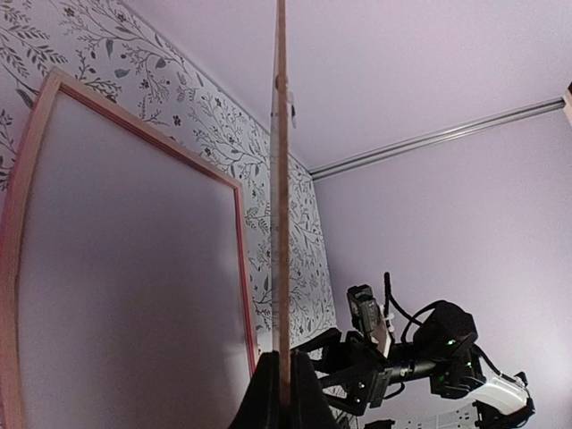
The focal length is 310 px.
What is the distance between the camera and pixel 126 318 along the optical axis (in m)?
0.247

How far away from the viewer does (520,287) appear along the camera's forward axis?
0.671 metres

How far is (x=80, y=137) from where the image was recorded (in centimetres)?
24.6

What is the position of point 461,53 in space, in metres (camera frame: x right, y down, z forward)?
(0.397, -0.350, 0.537)

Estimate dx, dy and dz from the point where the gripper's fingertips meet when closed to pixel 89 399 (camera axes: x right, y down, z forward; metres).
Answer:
(-0.159, 0.103, 0.087)

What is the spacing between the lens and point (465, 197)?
802 millimetres

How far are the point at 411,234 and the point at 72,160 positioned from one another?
2.784ft

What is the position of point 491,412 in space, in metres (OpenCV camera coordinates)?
(0.394, 0.383, 0.395)

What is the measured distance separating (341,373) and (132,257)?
0.816 ft

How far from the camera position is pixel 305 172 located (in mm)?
918

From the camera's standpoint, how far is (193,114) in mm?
441

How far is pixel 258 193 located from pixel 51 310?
0.438m

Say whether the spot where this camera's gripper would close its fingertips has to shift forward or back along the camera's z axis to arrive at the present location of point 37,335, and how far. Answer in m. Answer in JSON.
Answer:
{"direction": "forward", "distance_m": 0.069}

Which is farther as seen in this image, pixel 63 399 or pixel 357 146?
pixel 357 146

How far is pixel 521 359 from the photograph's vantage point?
61.4 cm

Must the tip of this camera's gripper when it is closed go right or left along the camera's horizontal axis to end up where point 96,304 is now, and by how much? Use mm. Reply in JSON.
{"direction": "left", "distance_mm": 163}

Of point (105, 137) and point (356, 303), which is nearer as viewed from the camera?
point (105, 137)

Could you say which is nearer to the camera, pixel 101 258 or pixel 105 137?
pixel 101 258

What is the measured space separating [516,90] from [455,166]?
1.023 ft

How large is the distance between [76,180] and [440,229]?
2.875 ft

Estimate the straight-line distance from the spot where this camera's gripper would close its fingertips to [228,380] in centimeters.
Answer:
31.3

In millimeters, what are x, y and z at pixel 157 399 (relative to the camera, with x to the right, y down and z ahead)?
(-124, 186, 243)

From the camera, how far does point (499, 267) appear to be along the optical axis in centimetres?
71.3

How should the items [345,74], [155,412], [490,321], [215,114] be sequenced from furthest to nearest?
[490,321]
[345,74]
[215,114]
[155,412]

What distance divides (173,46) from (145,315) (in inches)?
16.04

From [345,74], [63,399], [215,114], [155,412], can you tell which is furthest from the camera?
[345,74]

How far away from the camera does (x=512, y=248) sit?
2.317 feet
